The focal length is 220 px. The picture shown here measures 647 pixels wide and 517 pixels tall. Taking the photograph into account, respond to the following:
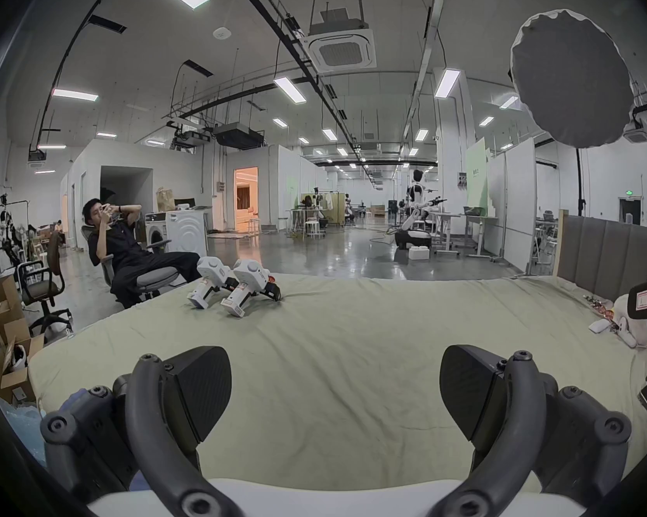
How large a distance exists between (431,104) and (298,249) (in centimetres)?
580.1

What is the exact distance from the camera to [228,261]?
3.67 m

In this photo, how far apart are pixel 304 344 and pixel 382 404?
0.26 metres

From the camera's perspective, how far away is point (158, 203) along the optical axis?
1967mm

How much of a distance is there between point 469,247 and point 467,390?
4.80 meters

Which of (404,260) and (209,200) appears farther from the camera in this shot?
(209,200)

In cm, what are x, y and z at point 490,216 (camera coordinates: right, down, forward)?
(272.2, -64.9, 287.3)

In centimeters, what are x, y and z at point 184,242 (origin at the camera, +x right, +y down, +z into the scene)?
(-156.8, -15.4, 216.9)

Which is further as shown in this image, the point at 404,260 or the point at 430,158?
the point at 430,158

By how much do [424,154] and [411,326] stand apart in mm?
7411

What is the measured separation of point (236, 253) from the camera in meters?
4.24

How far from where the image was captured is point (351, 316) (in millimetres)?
674

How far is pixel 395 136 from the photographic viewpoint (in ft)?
22.47

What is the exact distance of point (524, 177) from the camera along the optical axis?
1.85m

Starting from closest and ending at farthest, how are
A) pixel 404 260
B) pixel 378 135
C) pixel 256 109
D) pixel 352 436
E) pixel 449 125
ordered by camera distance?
pixel 352 436, pixel 404 260, pixel 449 125, pixel 256 109, pixel 378 135

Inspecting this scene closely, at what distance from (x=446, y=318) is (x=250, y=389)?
581mm

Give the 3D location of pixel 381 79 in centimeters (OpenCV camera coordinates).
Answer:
(162.3, -519.6, 481.3)

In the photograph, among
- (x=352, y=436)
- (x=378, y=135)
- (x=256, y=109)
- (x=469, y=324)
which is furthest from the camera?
(x=378, y=135)

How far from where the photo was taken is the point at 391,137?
690.6cm

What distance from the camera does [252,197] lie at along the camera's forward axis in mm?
7082

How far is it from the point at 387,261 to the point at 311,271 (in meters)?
1.21

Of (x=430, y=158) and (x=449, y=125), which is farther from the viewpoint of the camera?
(x=430, y=158)

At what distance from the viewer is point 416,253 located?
10.526ft
